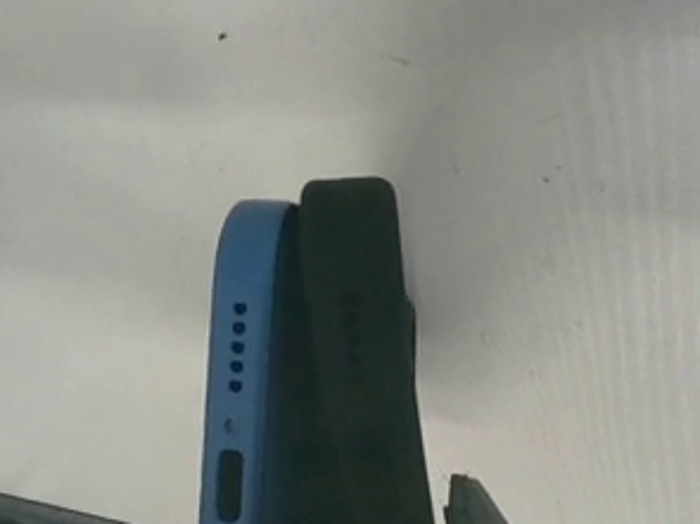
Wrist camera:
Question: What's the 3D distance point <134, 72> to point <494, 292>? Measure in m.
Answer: ~0.103 m

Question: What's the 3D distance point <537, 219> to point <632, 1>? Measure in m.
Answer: ~0.056 m

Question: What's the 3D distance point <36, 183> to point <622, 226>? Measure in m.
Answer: ~0.177 m

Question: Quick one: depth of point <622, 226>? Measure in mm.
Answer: ~198 mm

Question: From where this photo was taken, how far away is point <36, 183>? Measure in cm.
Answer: ~28.8 cm

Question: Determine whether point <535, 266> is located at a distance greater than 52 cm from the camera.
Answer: No

